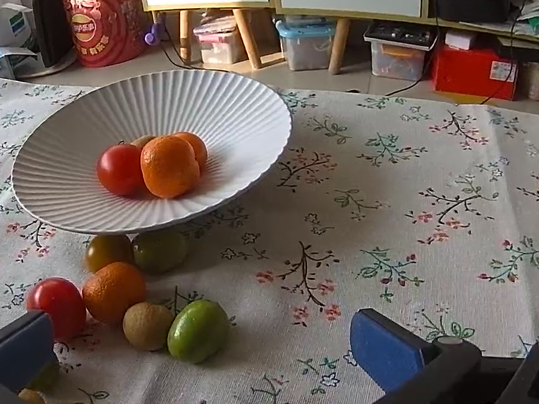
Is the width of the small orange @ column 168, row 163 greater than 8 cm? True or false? false
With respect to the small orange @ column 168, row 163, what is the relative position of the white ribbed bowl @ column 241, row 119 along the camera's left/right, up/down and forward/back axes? right by 5.3 cm / up by 4.1 cm / forward by 5.9 cm
